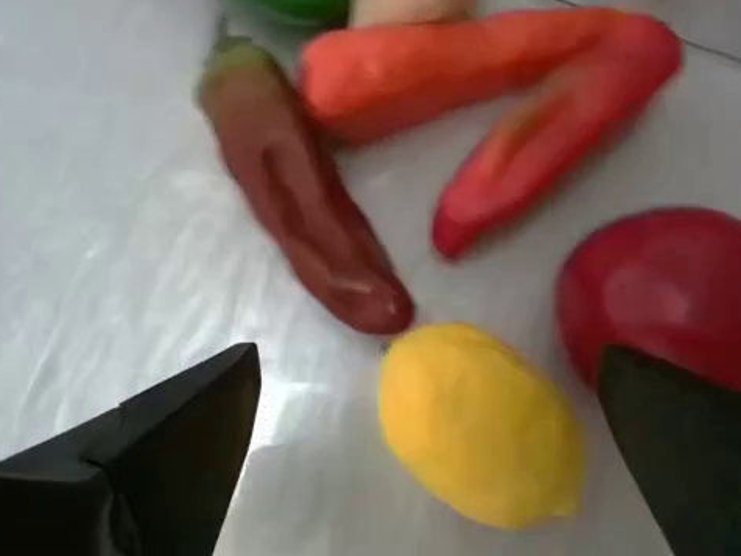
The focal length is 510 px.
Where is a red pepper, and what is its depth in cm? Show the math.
Location: (597, 94)
Opposite edges: (433, 238), (668, 28)
Size in the image = sqrt((668 - 433)**2 + (238 - 28)**2) = 315 px
Actual size ~ 12.1 cm
Distance = focal length * actual size / size in the image = 510 * 12.1 / 315 = 19.6 cm
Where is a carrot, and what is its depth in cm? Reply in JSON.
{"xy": [388, 73], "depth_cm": 18.7}
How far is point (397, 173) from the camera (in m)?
0.212
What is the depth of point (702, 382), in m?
0.084
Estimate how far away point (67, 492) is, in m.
0.052
